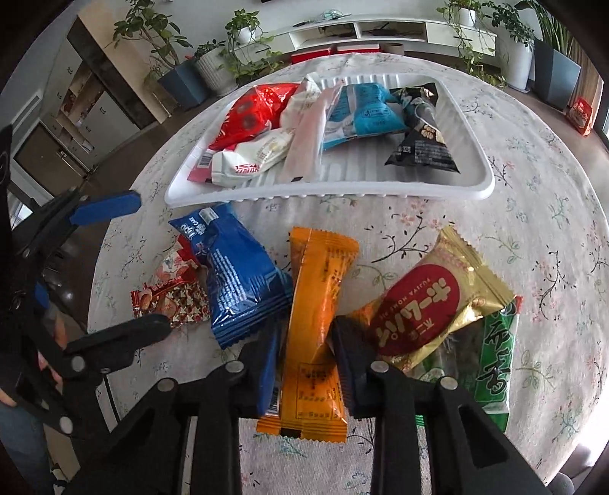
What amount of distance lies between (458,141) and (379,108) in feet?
0.220

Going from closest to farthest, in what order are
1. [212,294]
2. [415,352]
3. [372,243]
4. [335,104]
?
[415,352], [212,294], [372,243], [335,104]

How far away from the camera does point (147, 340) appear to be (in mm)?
81

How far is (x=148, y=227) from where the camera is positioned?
236 mm

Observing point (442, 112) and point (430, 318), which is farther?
point (442, 112)

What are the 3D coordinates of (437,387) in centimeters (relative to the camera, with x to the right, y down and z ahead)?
(4.6, 4.3, 6.4)

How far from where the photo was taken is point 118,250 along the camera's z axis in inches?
9.70

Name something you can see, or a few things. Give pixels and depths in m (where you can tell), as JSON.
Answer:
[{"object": "black packet", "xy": [423, 141], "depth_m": 0.128}, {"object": "light-blue packet", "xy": [365, 114], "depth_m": 0.152}, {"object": "floral tablecloth", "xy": [533, 160]}, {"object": "green packet", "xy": [491, 366], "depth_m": 0.075}, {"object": "white packet", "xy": [251, 156], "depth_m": 0.181}, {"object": "pale pink wrapper", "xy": [308, 145], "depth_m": 0.166}]

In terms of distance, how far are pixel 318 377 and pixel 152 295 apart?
5.46 inches

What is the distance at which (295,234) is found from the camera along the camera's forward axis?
0.134 meters

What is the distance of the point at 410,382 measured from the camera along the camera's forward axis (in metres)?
0.073

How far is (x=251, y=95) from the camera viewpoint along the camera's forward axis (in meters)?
0.180

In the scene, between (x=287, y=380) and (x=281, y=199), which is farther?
(x=281, y=199)

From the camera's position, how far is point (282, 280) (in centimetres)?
13.1

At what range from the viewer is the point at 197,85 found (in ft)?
5.132

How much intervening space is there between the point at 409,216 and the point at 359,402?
0.398 feet

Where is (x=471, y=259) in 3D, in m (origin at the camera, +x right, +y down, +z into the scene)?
(0.079, -0.002, 0.091)

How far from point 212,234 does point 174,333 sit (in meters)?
0.088
